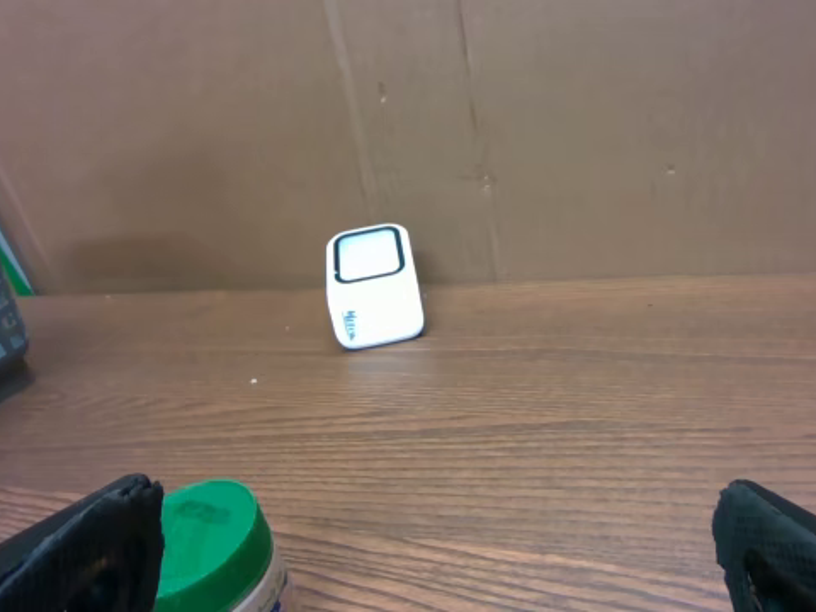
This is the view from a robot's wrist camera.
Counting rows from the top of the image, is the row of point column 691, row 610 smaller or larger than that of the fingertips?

larger

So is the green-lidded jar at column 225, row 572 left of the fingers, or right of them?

left

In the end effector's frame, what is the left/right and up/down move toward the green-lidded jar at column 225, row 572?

left by 9.3 cm, down by 12.2 cm

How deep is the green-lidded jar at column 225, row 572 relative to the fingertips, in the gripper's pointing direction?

8.6 cm

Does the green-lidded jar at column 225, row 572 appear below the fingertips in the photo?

yes

